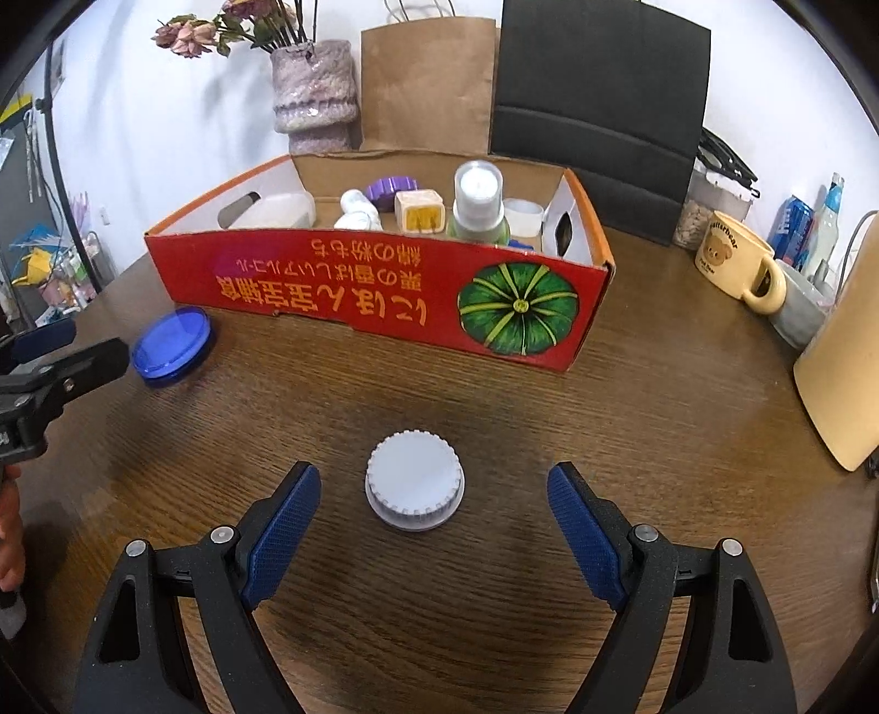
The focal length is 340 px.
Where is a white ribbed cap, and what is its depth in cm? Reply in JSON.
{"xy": [415, 480], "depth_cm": 12.2}
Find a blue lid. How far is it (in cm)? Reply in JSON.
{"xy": [171, 342], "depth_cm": 17.3}
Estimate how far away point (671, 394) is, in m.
0.175
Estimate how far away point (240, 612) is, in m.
0.044
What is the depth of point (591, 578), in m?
0.070
